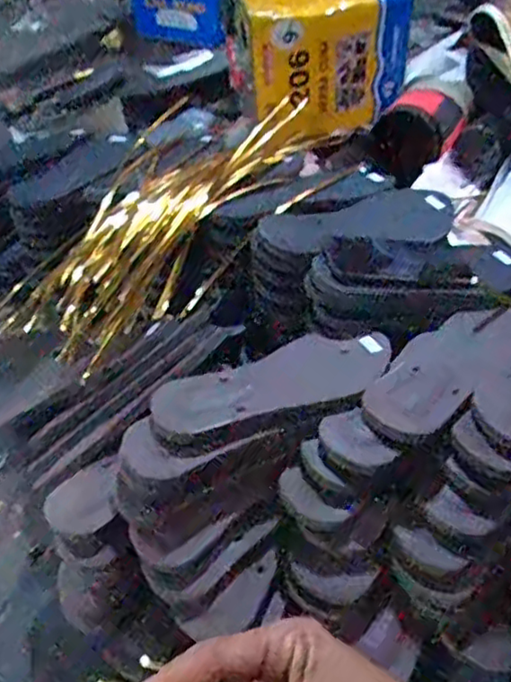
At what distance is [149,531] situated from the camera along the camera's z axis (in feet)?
1.83

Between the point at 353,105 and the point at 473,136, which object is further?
the point at 353,105

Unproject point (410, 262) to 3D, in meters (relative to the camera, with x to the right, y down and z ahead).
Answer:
(0.154, -0.078, 0.660)

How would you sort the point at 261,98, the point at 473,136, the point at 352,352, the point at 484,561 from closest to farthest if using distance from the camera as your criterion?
the point at 484,561 < the point at 352,352 < the point at 473,136 < the point at 261,98

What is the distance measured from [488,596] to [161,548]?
26.3 centimetres

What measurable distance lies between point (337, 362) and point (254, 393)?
0.09 meters

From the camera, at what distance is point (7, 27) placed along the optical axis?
1.09 meters

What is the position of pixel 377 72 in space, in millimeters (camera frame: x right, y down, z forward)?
(202, -445, 1097)

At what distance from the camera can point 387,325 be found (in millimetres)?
641

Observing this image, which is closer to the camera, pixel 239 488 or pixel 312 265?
pixel 239 488

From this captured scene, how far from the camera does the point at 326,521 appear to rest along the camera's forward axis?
556 mm

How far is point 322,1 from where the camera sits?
1.12 meters

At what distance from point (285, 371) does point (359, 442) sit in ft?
0.33

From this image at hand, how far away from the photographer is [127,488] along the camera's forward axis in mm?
563

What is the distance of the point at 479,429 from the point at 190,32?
129.1cm

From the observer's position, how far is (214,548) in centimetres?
55.7

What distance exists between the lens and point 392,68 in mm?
1102

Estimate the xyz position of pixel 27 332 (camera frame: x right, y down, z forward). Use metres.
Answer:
(-0.261, -0.009, 0.766)

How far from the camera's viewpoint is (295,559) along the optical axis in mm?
554

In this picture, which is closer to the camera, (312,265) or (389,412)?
(389,412)

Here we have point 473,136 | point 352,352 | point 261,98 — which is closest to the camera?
point 352,352

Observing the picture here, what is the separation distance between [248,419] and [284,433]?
0.03 meters

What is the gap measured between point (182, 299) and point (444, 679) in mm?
432
